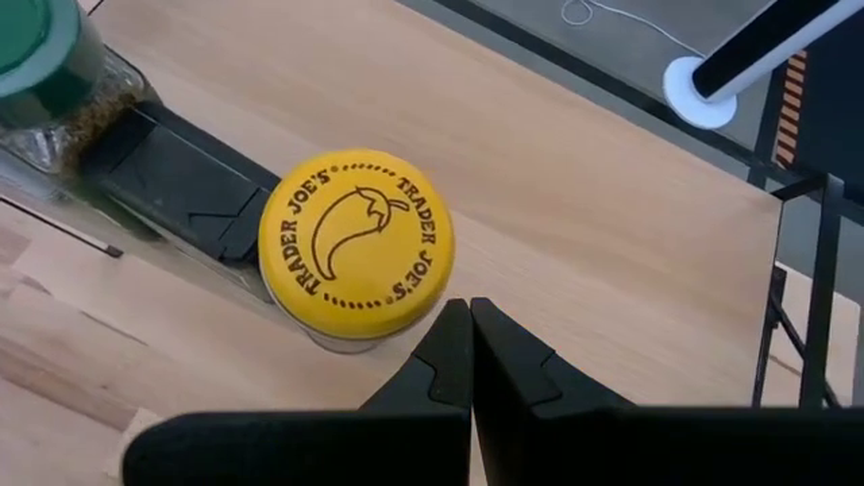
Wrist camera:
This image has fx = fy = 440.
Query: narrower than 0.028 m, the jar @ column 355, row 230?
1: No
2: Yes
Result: 1
